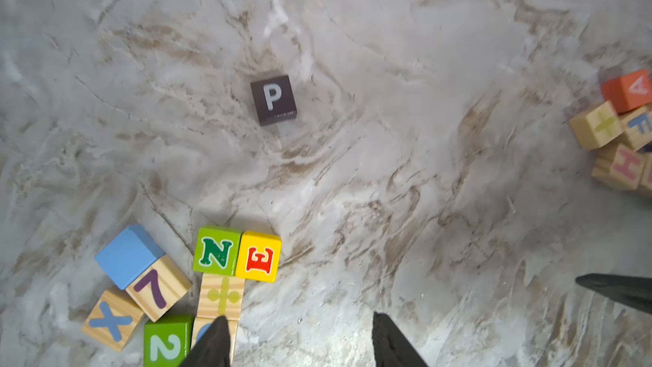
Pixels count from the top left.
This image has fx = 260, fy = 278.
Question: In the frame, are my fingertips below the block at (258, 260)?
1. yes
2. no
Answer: 1

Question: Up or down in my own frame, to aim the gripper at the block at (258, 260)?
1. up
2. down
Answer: 2

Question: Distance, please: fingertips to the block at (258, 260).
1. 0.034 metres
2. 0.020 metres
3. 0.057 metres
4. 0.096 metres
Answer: 4

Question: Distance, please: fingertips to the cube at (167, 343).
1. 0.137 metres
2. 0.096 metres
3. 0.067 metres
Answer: 1

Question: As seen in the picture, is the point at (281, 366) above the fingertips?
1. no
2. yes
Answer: 1

